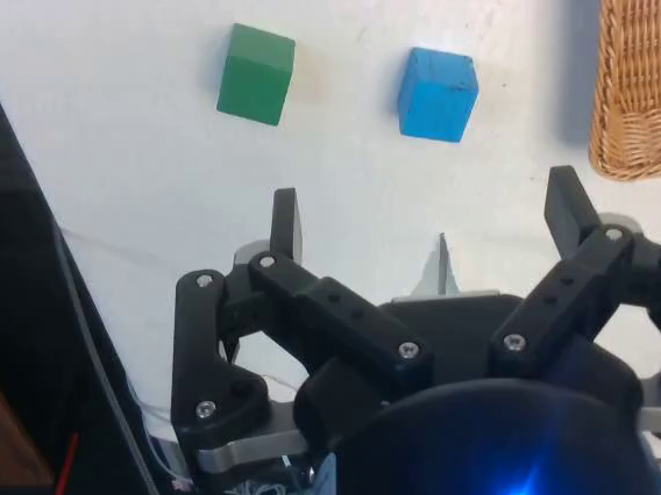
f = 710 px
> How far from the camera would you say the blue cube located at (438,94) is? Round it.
approximately 53 centimetres
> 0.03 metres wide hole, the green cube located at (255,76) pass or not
no
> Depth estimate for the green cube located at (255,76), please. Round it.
approximately 53 centimetres
